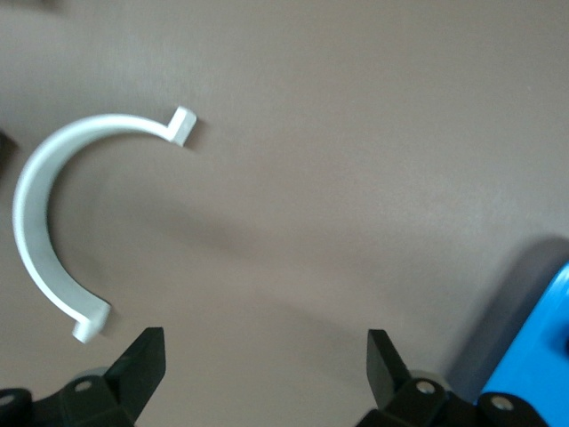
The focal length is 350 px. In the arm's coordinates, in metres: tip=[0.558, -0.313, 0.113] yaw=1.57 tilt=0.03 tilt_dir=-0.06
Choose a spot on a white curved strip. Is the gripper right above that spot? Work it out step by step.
White curved strip: at (40, 222)
Going straight down, the gripper lands at: (275, 276)
Gap right in the image ≈ -0.187 m
Gap up in the image ≈ 0.049 m
Image right, in the arm's axes = (cos(yaw), sin(yaw)) = (cos(1.57), sin(1.57)) = (0.001, 1.000)
Image up, in the arm's axes = (-sin(yaw), cos(yaw)) = (-1.000, 0.001)
Move = gap right · image right + gap up · image up = -0.187 · (0.001, 1.000) + 0.049 · (-1.000, 0.001) = (-0.049, -0.187) m
Goal = tip + move = (0.558, -0.313) + (-0.049, -0.187) = (0.509, -0.500) m
Length of the move = √((-0.049)² + (-0.187)²) = 0.193 m
Lined up (within 0.02 m)? 0.193 ≥ 0.02, so no
